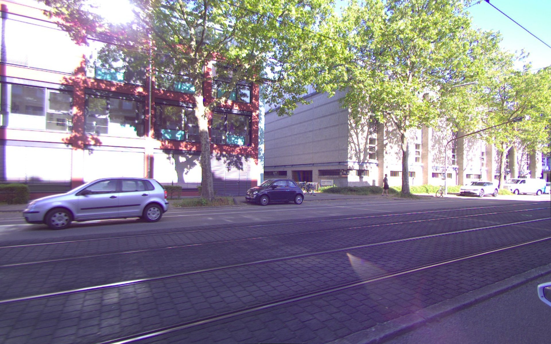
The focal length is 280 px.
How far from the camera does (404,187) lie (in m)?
23.7

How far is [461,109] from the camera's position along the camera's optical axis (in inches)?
967

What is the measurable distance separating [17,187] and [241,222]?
12684 millimetres

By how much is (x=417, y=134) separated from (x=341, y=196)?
1729cm

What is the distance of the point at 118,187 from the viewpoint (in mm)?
9035

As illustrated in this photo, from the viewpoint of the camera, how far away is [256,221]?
27.6 ft

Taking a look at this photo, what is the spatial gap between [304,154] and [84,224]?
1028 inches

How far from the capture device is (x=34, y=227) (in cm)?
799

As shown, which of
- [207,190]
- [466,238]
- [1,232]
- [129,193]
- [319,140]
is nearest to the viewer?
[466,238]

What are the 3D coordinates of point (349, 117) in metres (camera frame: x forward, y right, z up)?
(23.46, 6.00, 4.56)

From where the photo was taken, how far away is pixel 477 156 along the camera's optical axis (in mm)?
39620

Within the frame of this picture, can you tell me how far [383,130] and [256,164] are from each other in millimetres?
13824

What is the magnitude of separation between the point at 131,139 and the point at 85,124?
9.25 feet

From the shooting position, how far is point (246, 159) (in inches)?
852

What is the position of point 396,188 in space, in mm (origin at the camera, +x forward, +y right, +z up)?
(27915, 11726, -1378)

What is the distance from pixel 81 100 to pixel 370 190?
23.0m

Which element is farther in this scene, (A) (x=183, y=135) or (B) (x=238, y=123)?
(B) (x=238, y=123)

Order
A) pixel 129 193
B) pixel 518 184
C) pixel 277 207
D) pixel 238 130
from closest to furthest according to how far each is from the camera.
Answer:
pixel 129 193 → pixel 277 207 → pixel 238 130 → pixel 518 184

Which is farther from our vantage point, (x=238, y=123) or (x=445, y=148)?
(x=445, y=148)

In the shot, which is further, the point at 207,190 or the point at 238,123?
the point at 238,123

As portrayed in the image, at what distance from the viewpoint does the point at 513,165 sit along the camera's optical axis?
4376 centimetres

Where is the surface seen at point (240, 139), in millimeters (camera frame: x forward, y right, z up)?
(21616, -2878, 2554)

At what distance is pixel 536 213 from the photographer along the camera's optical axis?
11.4 m
